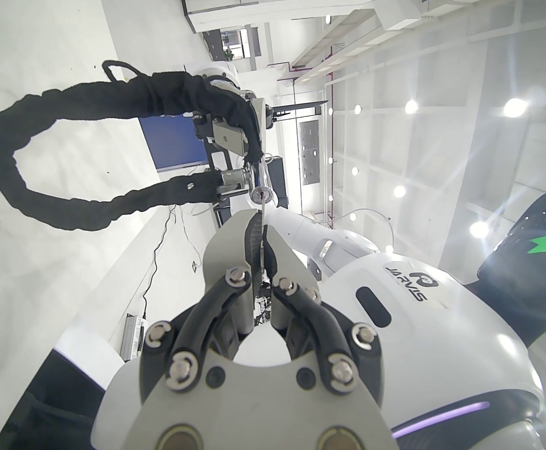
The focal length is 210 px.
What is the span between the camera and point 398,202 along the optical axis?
463.1cm

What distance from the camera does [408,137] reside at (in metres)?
4.109

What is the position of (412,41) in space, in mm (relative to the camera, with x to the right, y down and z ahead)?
(2463, -3216, 3605)

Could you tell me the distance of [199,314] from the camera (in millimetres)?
75

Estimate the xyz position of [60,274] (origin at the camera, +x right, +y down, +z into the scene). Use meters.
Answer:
(-0.289, 0.067, 0.260)

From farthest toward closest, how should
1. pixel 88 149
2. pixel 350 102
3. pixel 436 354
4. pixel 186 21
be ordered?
pixel 350 102 > pixel 186 21 > pixel 88 149 > pixel 436 354

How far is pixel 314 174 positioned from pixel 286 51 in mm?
3518

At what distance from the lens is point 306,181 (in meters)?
6.881

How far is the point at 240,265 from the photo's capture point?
0.101 metres

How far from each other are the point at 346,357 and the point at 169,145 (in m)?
1.265

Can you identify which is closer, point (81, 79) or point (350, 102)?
point (81, 79)

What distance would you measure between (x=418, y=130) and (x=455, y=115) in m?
0.669

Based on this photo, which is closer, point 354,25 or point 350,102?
point 354,25

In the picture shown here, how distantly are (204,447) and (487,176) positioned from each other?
172.08 inches

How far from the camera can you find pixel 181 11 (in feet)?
12.813

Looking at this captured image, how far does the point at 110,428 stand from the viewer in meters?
0.266

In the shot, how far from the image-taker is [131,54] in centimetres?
182.9

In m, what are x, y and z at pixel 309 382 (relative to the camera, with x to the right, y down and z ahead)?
(0.011, 0.046, 0.060)

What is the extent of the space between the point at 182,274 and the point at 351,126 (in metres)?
5.437

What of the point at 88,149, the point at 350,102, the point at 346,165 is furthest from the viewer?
the point at 346,165

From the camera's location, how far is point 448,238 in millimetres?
3760

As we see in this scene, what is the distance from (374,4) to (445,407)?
5302 mm

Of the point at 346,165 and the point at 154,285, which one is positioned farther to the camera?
the point at 346,165
